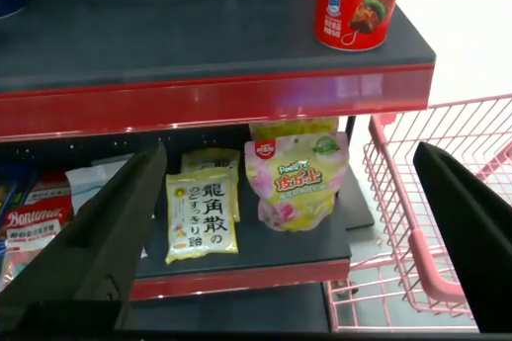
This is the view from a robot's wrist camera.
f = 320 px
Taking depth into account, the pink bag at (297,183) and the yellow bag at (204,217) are 21.4 cm apart.
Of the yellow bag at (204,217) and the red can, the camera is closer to the red can.
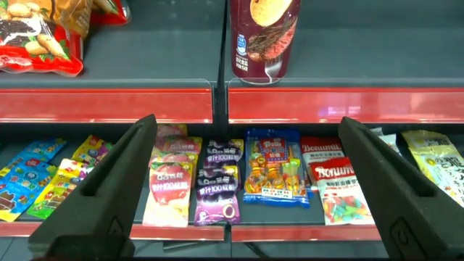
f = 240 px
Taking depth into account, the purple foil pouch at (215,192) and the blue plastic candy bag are 16.2 cm apart.
